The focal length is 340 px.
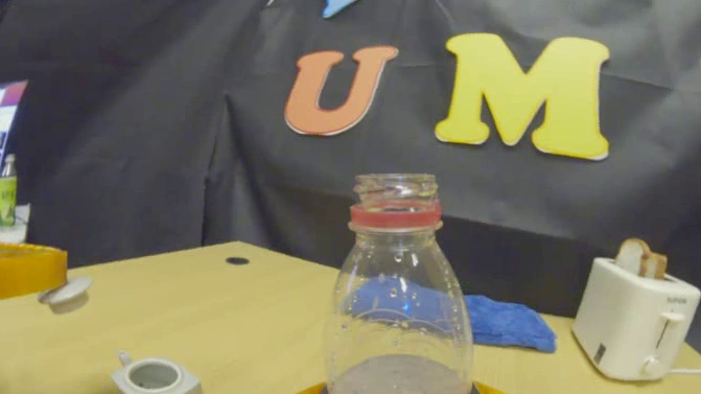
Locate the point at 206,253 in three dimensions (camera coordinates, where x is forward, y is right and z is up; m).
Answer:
(0.856, -0.390, -0.152)

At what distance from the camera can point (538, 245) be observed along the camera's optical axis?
1.952ft

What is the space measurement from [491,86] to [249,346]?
721mm

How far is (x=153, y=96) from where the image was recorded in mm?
984

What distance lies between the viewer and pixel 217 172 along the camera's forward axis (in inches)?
42.25

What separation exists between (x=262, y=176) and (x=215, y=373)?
762mm

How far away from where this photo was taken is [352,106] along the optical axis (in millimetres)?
897

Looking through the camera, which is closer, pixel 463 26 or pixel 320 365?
pixel 320 365

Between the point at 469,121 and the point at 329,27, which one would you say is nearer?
the point at 469,121

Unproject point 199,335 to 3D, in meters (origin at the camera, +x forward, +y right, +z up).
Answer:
(0.389, -0.208, -0.194)

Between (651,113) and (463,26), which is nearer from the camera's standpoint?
(651,113)

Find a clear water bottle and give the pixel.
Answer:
(398,346)

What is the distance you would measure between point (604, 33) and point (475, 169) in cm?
49.7

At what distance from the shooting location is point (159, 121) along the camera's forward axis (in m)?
0.98

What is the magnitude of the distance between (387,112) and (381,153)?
0.12 meters

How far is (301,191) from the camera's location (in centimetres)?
93.5

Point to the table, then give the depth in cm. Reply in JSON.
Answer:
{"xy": [235, 325], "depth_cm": 43.8}

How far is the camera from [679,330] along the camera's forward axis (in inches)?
10.09

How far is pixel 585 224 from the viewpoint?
544mm
